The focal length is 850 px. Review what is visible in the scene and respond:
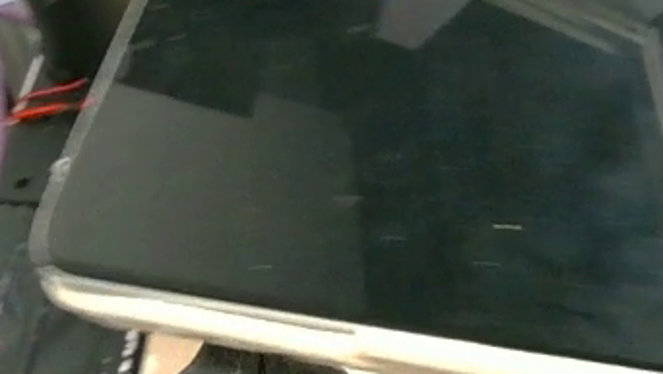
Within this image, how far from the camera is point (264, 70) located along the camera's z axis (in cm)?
11.6

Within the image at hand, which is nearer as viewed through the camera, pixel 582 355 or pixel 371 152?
pixel 582 355

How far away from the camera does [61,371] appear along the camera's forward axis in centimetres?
32.4

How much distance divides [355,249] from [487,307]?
0.02 meters

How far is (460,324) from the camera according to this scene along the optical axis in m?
0.09

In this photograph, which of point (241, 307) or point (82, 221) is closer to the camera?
point (241, 307)

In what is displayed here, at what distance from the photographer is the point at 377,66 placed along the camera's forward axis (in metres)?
0.11

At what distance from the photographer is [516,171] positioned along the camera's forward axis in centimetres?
9.0

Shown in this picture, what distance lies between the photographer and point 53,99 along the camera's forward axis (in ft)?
1.32

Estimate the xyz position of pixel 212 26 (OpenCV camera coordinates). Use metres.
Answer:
(-0.018, -0.024, 0.127)

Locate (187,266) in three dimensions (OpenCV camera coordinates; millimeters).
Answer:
(-19, 10, 106)

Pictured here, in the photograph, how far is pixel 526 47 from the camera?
97 millimetres

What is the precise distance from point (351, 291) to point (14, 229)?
1.009 feet

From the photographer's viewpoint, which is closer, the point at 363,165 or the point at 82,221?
the point at 363,165

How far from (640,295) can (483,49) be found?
35mm

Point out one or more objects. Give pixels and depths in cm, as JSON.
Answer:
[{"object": "phone", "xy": [441, 150], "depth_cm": 9.6}]

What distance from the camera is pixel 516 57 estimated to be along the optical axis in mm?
97

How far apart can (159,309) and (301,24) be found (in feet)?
0.14
